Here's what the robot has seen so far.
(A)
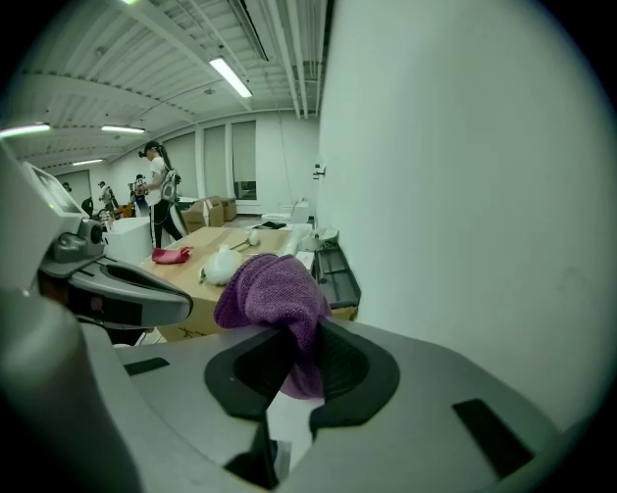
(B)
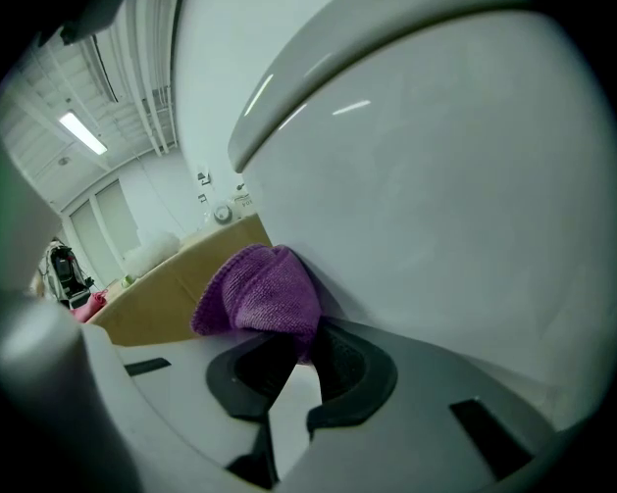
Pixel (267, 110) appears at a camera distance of 49 mm.
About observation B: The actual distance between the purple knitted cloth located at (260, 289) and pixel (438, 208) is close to 94 mm.
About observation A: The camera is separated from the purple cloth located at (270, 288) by 97 mm.
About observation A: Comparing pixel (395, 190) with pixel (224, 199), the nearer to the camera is pixel (395, 190).
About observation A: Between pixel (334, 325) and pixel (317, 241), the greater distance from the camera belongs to pixel (317, 241).
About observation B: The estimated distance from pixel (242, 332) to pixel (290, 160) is 97 mm.
